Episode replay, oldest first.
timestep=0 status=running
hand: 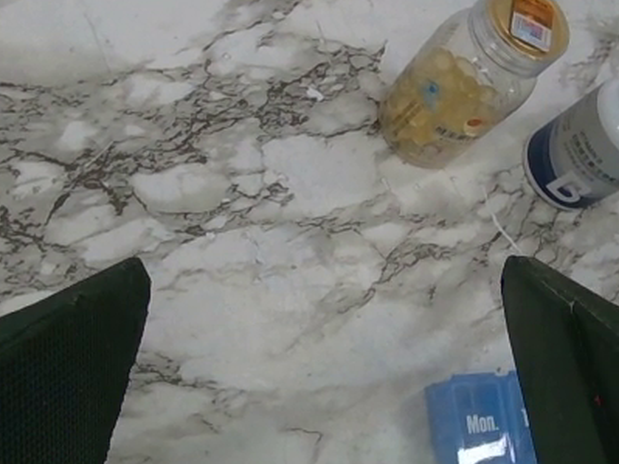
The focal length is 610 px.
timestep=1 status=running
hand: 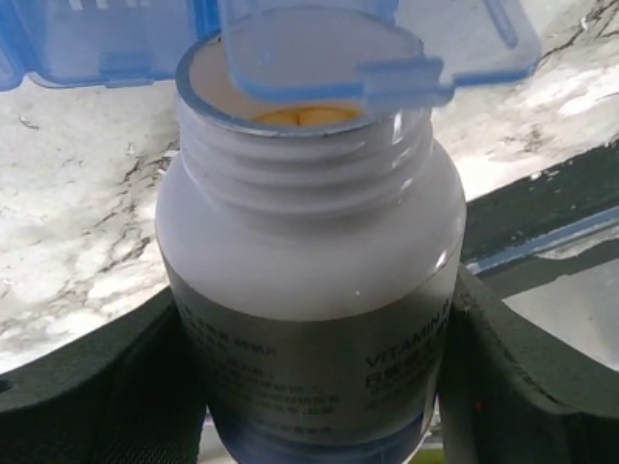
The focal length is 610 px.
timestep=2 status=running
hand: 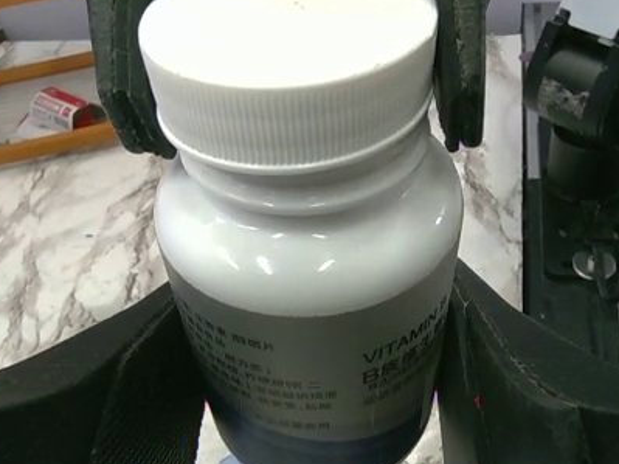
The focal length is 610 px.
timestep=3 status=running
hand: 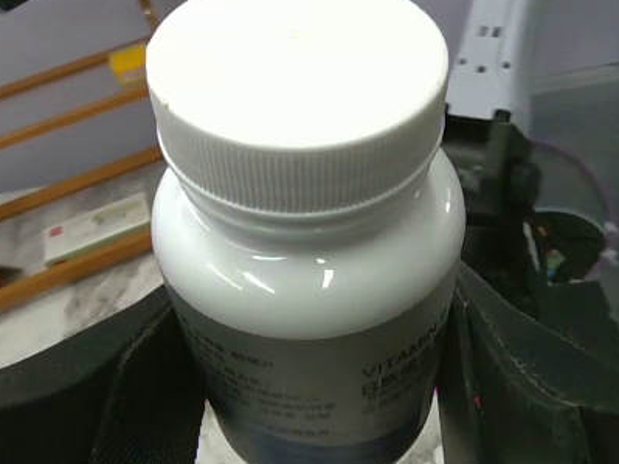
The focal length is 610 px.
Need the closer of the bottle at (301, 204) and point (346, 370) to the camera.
The bottle at (301, 204).
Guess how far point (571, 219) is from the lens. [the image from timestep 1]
25.0cm.
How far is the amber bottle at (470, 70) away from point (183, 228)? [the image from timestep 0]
13.5cm.
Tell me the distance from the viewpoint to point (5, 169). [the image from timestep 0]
24.5cm.
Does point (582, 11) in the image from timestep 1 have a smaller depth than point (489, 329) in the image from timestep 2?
No.
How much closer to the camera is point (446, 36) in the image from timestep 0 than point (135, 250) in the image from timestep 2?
28.4cm.
